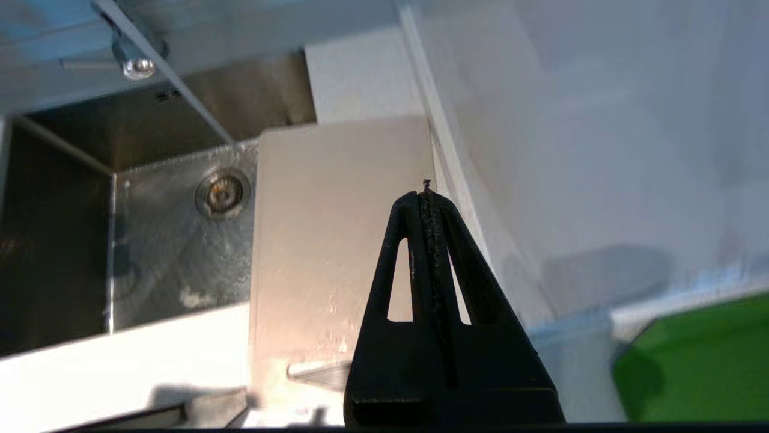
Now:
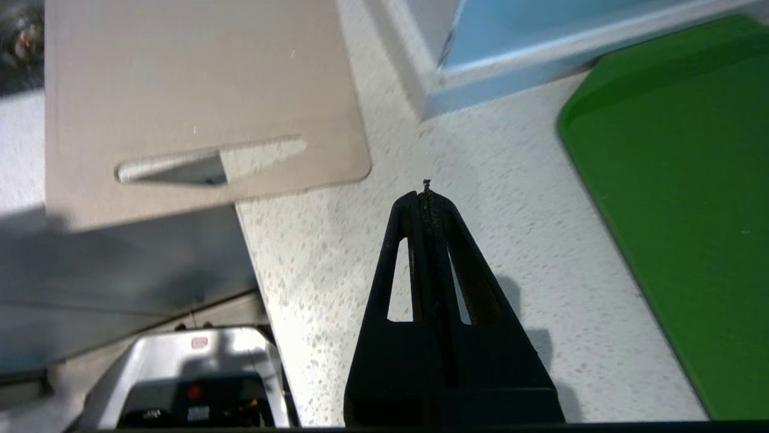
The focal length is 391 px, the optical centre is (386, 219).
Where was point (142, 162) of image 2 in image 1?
[303, 364]
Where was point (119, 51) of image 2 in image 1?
[294, 278]
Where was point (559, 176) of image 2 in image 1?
[609, 416]
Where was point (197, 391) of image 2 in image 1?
out of view
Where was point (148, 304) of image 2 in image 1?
hidden
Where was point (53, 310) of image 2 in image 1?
hidden
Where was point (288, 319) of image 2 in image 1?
out of view
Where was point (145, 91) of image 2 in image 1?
[308, 311]
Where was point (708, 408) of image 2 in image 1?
out of view
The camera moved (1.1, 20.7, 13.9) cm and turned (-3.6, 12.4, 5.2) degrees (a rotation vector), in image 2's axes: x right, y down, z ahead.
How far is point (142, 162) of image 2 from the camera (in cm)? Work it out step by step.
In image 1: (303, 364)
Lens distortion: small
Corrected for the turn = (303, 364) rotated by (3.6, -12.4, -5.2) degrees = (225, 357)
Parallax in y = 357 - 162 = 195 px
Pixels from centre = 357 - 219 = 138 px
Depth = (focal length * move down - pixels from centre * move ahead) / parallax = (391 * 20.7 - 138 * 13.9) / 195 = (8093.7 - 1918.2) / 195 = 6175.5 / 195 = 31.7 cm
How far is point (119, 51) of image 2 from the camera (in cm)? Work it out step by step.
In image 1: (294, 278)
Lens distortion: small
Corrected for the turn = (294, 278) rotated by (3.6, -12.4, -5.2) degrees = (205, 269)
Parallax in y = 269 - 51 = 218 px
Pixels from centre = 269 - 219 = 50 px
Depth = (focal length * move down - pixels from centre * move ahead) / parallax = (391 * 20.7 - 50 * 13.9) / 218 = (8093.7 - 695) / 218 = 7398.7 / 218 = 33.9 cm
